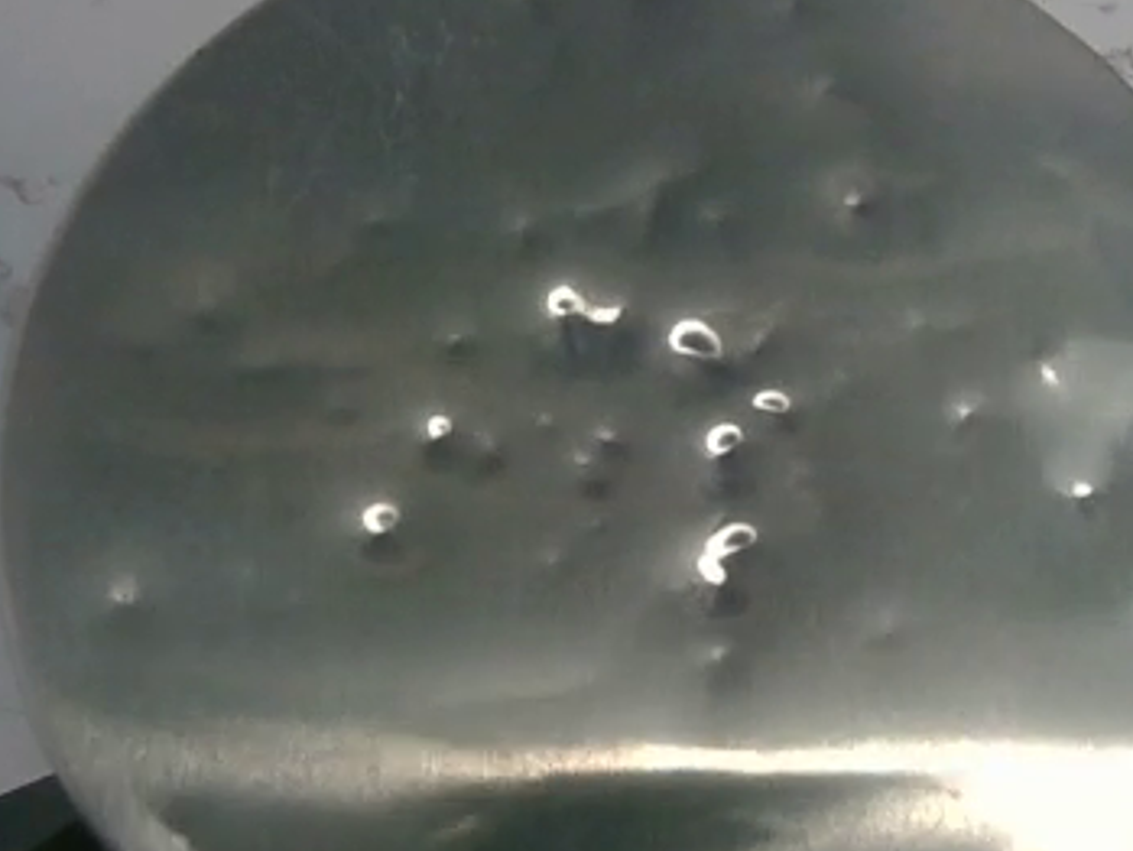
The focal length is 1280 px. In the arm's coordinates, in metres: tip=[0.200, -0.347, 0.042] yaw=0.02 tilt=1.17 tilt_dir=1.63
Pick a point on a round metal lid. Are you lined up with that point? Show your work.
Round metal lid: at (650, 466)
Where the gripper would land, going straight down: (709, 680)
Gap right in the image ≈ 0.004 m
Gap up in the image ≈ 0.001 m
Image right, in the arm's axes = (cos(yaw), sin(yaw)) = (cos(0.02), sin(0.02)) = (1.000, 0.020)
Image up, in the arm's axes = (-sin(yaw), cos(yaw)) = (-0.020, 1.000)
Move = gap right × image right + gap up × image up = 0.004 × (1.000, 0.020) + 0.001 × (-0.020, 1.000) = (0.004, 0.001) m
Goal = tip + move = (0.200, -0.347) + (0.004, 0.001) = (0.204, -0.346) m
Length of the move = √(0.004² + 0.001²) = 0.004 m
Lined up (within 0.02 m)? 0.004 < 0.02, so yes
